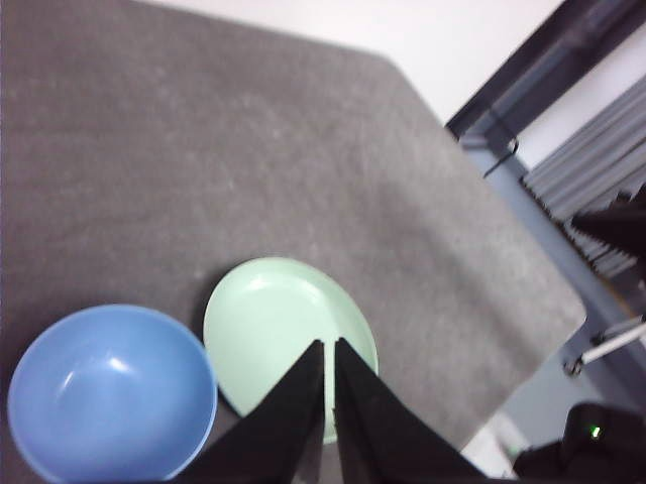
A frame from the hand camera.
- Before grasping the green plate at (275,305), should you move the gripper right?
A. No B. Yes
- A
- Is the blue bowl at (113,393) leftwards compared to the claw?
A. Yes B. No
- A
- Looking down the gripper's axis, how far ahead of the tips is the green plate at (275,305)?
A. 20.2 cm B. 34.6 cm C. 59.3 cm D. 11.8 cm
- B
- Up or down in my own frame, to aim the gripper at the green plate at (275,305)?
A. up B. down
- B
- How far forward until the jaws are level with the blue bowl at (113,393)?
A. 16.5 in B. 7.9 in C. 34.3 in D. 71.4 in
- B
